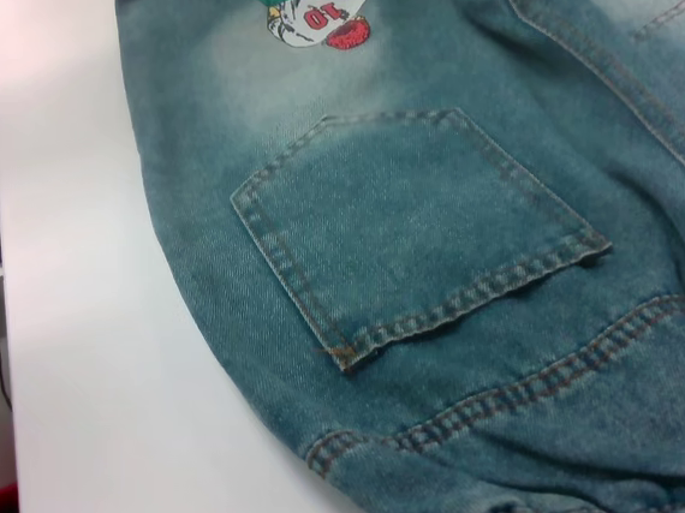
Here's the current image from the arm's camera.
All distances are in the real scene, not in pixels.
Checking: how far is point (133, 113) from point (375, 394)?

Around 229 mm, point to point.

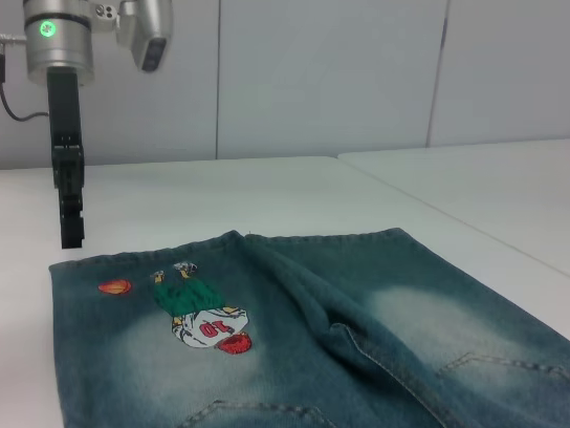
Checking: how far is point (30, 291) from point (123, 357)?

Around 144 mm, point to point.

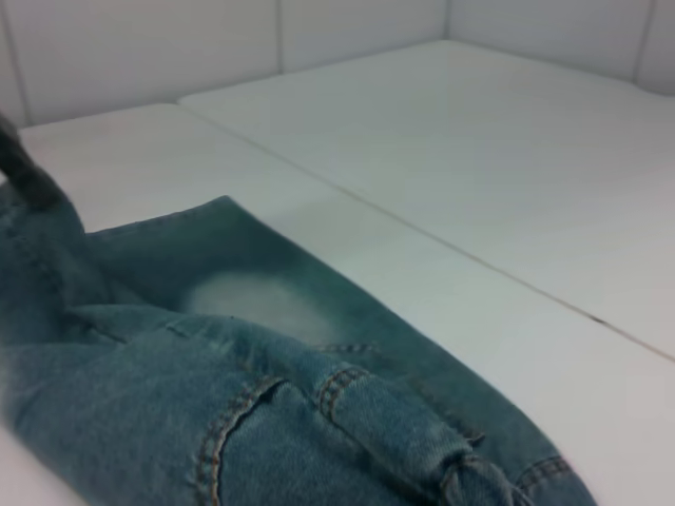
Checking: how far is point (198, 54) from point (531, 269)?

Around 625 mm, point to point.

